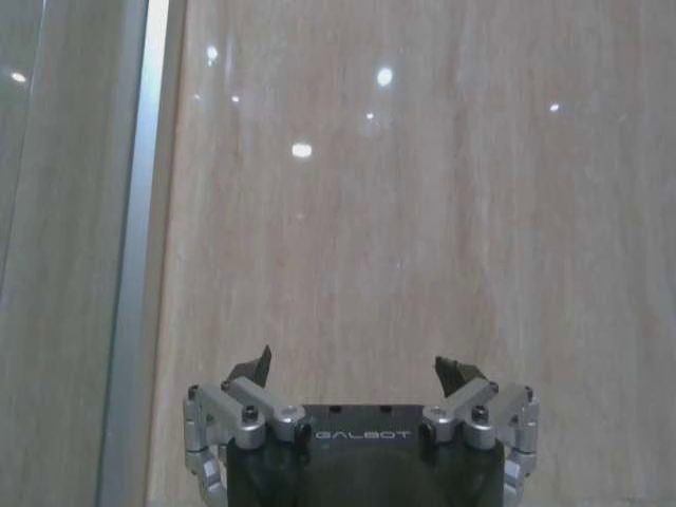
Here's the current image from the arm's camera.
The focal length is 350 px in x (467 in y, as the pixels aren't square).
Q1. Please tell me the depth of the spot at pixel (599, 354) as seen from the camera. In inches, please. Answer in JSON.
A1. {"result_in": 12.2}

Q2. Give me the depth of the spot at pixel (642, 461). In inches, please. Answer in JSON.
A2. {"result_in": 11.8}

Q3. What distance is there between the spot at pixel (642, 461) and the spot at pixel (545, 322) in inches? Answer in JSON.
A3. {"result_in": 4.7}

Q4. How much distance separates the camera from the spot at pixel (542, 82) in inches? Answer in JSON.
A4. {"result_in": 16.4}

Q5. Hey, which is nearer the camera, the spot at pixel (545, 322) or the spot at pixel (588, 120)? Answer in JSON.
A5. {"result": "spot at pixel (545, 322)"}

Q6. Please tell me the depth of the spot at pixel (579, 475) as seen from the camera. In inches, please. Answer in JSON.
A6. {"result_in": 11.5}

